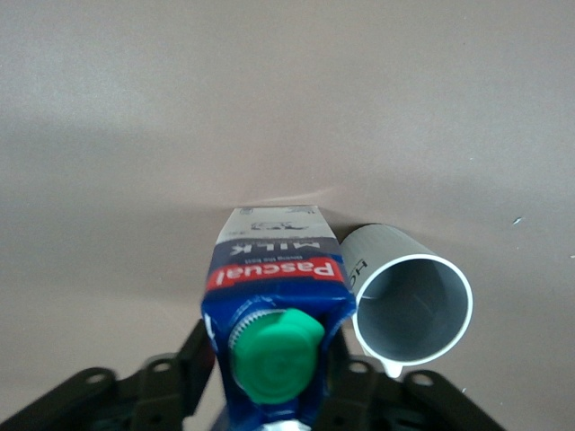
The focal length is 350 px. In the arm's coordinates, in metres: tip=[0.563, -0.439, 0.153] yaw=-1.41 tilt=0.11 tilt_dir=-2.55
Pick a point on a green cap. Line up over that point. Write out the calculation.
Green cap: at (274, 350)
Spot straight below the gripper: (268, 350)
Error right in the image ≈ 0.003 m
Error up in the image ≈ 0.021 m
Image right, in the arm's axes = (cos(yaw), sin(yaw)) = (cos(-1.41), sin(-1.41)) = (0.160, -0.987)
Image up, in the arm's axes = (-sin(yaw), cos(yaw)) = (0.987, 0.160)
Move = error right * image right + error up * image up = 0.003 * (0.160, -0.987) + 0.021 * (0.987, 0.160) = (0.021, 0.000) m
Target = tip + move = (0.563, -0.439) + (0.021, 0.000) = (0.584, -0.439) m
Distance to move = sqrt(0.021^2 + 0.000^2) = 0.021 m
Lined up to begin with (within 0.02 m)? 0.021 >= 0.02, so no
